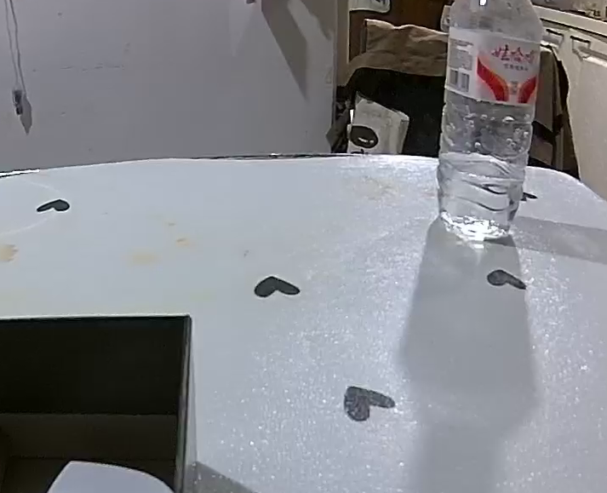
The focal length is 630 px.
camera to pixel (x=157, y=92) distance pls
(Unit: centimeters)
It's about 112 cm away.
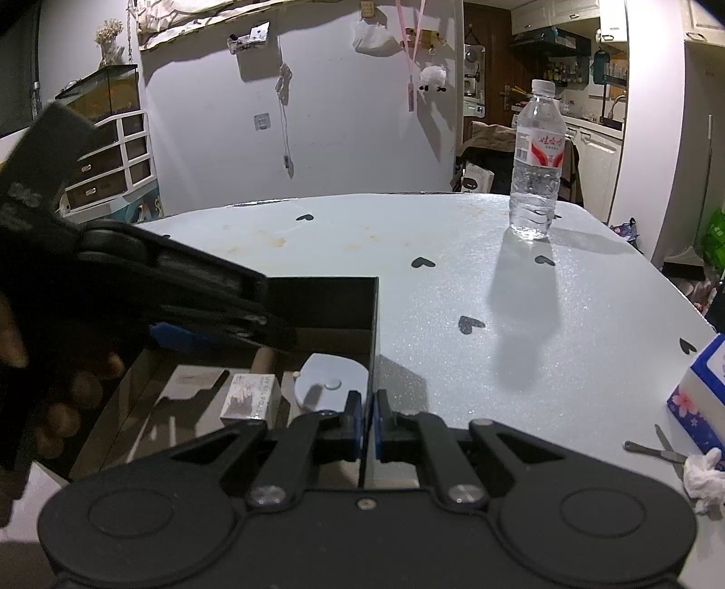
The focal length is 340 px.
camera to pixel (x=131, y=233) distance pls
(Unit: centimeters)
It's about 10 cm away.
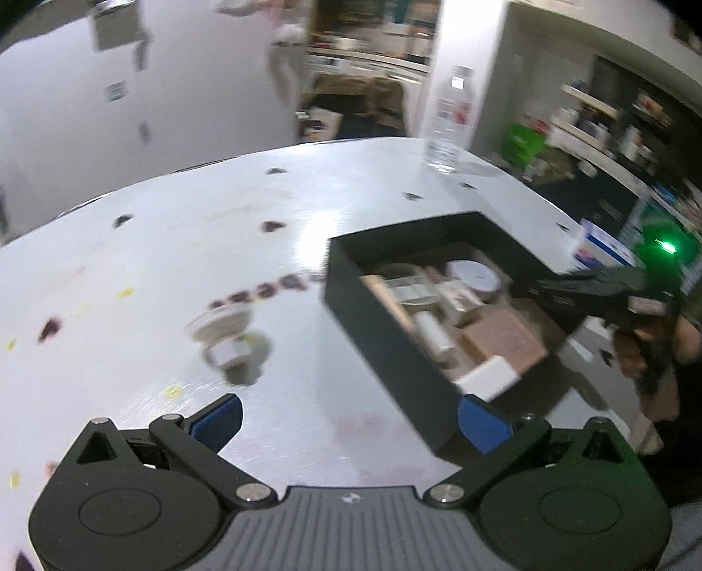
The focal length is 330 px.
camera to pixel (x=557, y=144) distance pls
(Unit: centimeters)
It's about 127 cm away.
